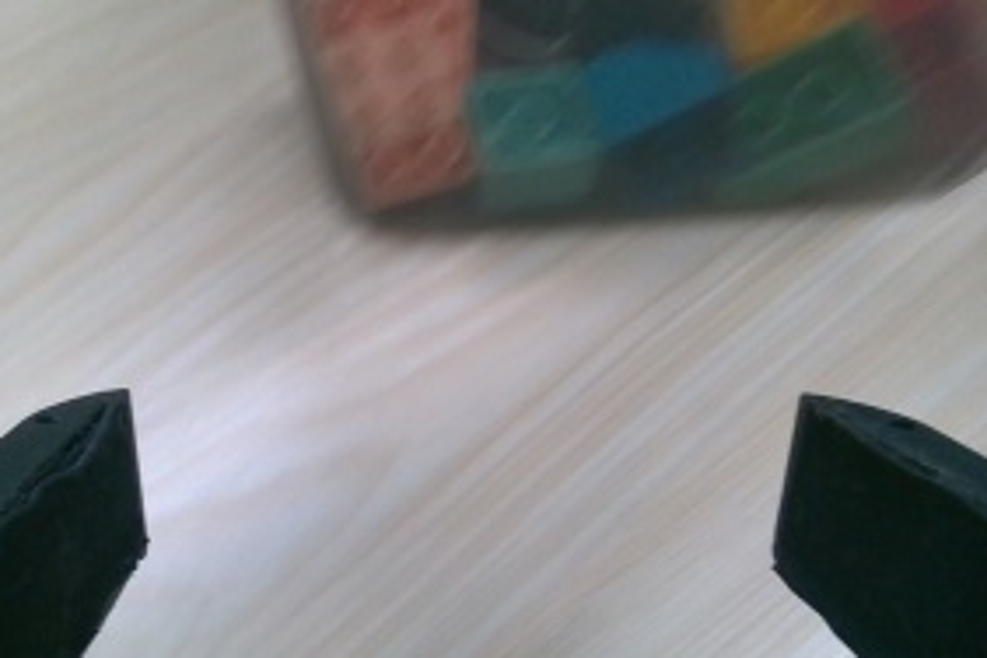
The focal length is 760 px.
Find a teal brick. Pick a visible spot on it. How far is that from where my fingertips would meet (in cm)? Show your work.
Where the fingertips would meet: pixel (455, 442), depth ≈ 11.4 cm
Teal brick: pixel (537, 148), depth ≈ 20.5 cm
Forward = object depth − fingertip depth = 20.5 − 11.4 = 9.1 cm
Right of the fingertips ≈ 3.0 cm
Down from the fingertips ≈ -7.3 cm
Straight-line distance = √(forward² + right² + down²) = √(9.1² + 3.0² + (-7.3)²) = 12.0 cm
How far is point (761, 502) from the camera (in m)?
0.183
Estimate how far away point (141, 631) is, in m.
0.176
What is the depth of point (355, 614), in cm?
17.5
